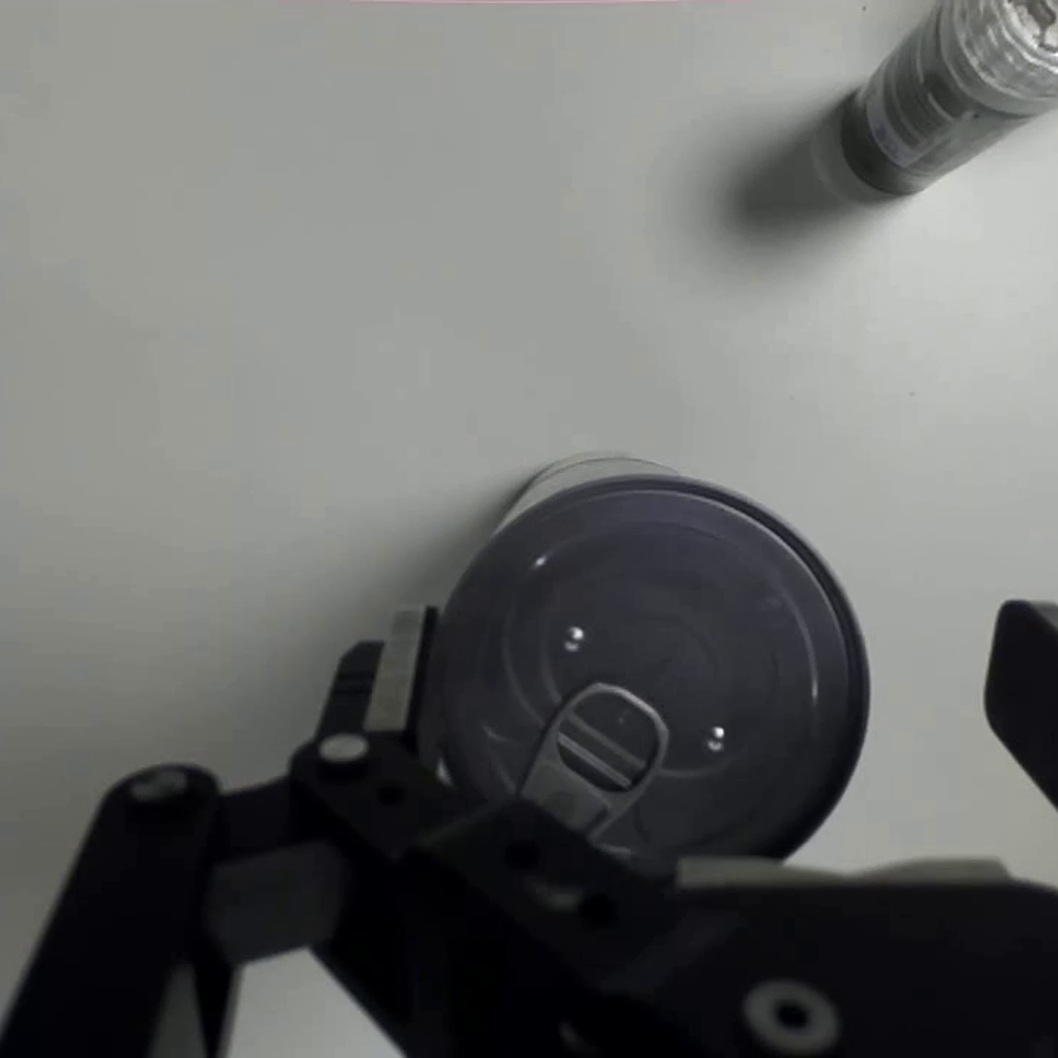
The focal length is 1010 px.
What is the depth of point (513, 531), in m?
0.171
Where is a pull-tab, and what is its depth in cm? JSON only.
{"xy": [598, 758], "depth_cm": 17.3}
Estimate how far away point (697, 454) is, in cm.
37.4
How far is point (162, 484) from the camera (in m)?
0.383
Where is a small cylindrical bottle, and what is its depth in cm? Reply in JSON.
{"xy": [997, 56], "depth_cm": 24.5}
